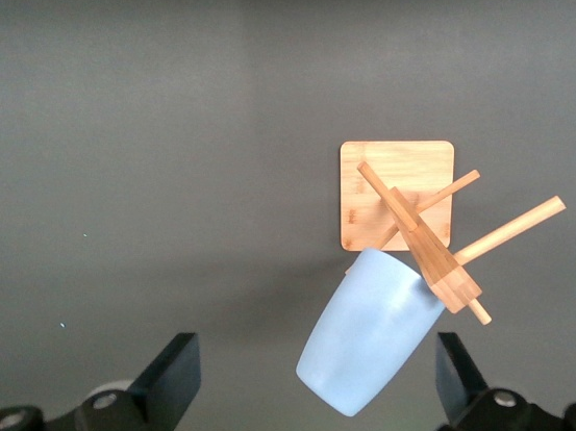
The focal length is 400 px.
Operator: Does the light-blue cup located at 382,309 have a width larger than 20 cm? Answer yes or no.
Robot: no
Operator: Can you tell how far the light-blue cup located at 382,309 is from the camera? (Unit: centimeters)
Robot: Roughly 27.7 cm from the viewpoint.
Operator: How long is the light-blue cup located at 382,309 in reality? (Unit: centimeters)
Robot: Probably 10.9 cm.
